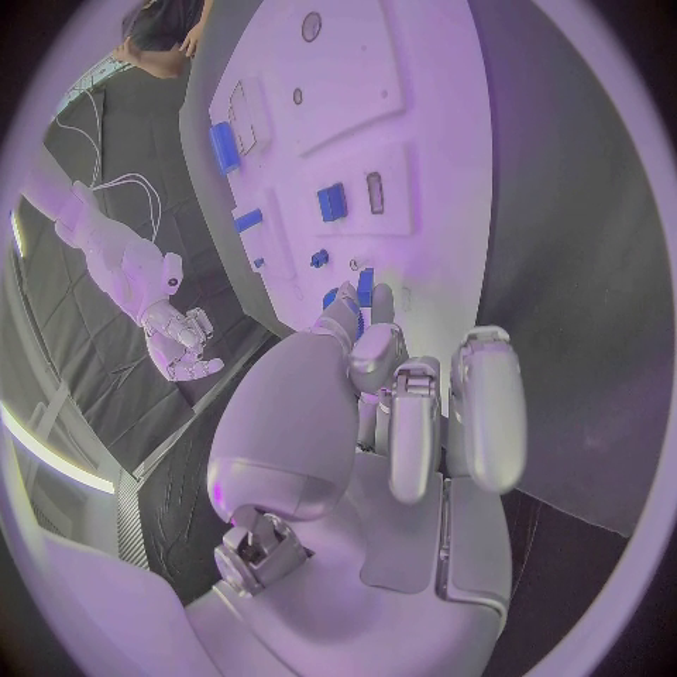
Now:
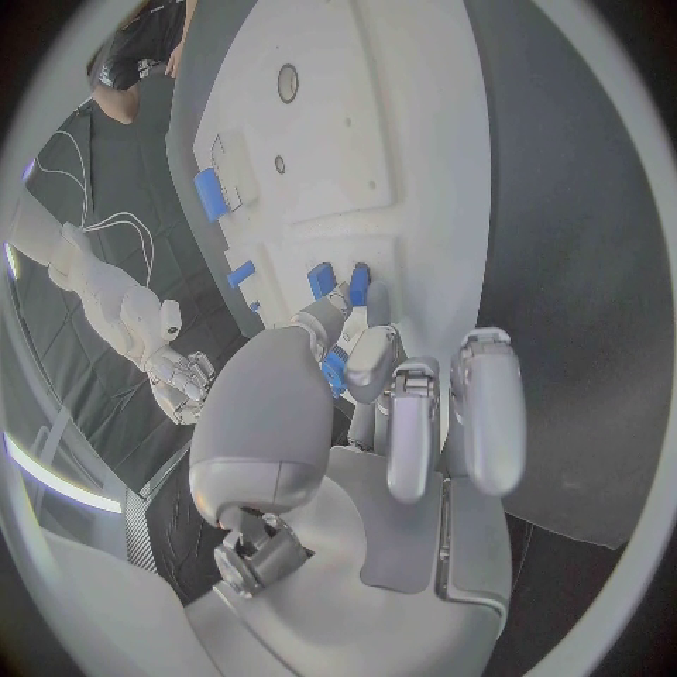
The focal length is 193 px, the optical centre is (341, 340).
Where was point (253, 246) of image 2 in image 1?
[262, 192]
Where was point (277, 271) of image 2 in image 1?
[284, 216]
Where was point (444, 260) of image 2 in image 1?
[453, 158]
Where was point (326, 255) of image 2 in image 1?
[336, 178]
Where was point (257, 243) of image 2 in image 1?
[267, 188]
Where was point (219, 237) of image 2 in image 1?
[227, 198]
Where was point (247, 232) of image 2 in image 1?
[257, 181]
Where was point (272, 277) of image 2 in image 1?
[280, 223]
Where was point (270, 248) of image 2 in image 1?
[279, 192]
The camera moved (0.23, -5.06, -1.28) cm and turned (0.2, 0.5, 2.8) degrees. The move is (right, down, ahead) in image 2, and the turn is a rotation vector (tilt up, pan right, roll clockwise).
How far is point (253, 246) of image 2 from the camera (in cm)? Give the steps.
In image 1: (262, 192)
Lens distortion: too large to triangulate
Depth by eye ≈ 21.8 cm
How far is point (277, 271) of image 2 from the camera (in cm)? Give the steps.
In image 1: (284, 216)
Lens distortion: too large to triangulate
Depth by eye ≈ 23.2 cm
